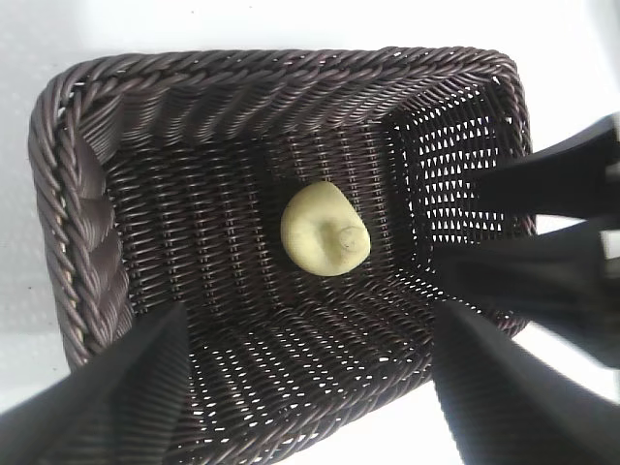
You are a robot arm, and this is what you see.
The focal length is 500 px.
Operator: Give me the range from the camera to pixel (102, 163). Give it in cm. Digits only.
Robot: 26.7
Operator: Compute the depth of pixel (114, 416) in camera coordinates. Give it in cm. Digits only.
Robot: 7.5
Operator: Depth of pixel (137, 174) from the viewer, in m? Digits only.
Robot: 0.286
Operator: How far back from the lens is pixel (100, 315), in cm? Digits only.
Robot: 19.6
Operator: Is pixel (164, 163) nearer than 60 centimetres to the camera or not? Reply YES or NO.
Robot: YES
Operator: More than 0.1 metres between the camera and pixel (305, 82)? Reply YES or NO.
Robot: YES
